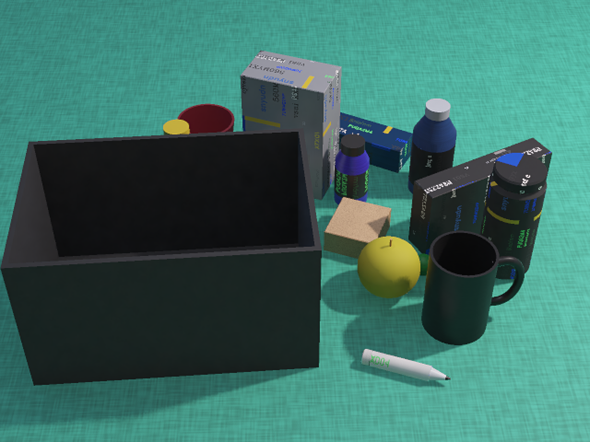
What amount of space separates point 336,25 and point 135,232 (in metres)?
0.611

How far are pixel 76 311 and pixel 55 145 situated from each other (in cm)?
20.6

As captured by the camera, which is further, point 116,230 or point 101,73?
point 101,73

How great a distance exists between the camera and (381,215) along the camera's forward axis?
1.150m

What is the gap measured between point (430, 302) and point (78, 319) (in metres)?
0.368

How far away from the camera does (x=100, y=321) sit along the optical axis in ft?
3.079

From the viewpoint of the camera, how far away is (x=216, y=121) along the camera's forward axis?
1.241 m

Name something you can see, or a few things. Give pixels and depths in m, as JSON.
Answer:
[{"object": "marker", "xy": [401, 366], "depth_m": 0.993}, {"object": "bottle", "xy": [351, 169], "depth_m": 1.168}]

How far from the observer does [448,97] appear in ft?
4.597

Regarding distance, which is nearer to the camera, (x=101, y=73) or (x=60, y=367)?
(x=60, y=367)

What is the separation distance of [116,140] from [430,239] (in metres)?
0.383

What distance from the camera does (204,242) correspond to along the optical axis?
114.1 cm

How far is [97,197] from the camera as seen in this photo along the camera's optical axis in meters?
1.083

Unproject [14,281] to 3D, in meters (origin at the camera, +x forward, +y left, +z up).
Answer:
(0.894, 0.264, -0.057)

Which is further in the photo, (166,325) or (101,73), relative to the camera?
(101,73)

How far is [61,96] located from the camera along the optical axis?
1.405m

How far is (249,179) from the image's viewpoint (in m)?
1.083

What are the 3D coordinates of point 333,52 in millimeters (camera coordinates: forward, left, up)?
(1497, -60, 265)
